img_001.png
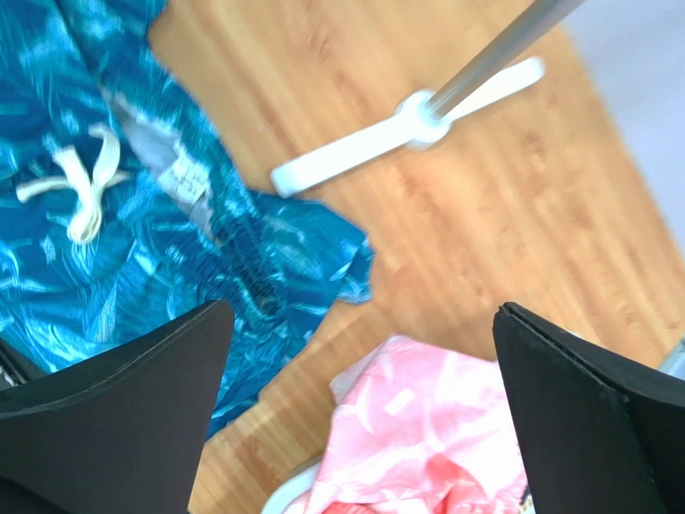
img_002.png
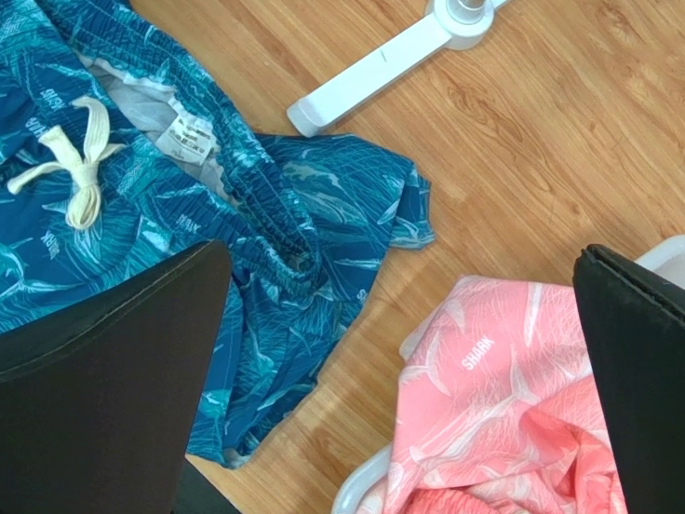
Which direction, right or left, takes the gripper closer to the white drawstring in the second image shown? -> left
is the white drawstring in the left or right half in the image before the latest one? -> left
